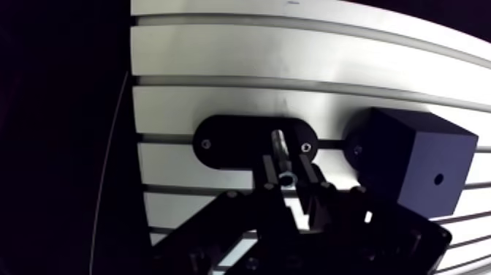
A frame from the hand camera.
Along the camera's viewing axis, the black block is 16.8 cm out.
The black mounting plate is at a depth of 22.2 cm.
